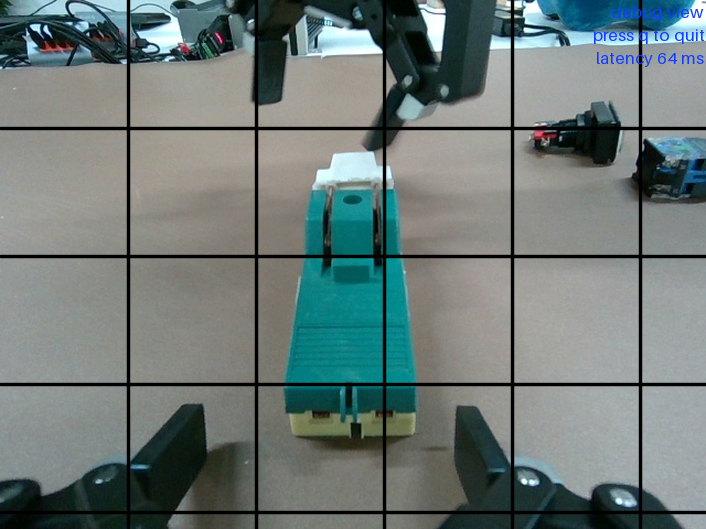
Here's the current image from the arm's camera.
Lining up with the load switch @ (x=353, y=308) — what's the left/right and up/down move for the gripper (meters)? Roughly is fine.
0.01m to the right / 0.05m up
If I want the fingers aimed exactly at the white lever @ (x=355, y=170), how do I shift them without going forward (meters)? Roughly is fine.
0.01m to the right / 0.11m up
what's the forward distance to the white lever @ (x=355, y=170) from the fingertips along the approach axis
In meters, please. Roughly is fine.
0.06m
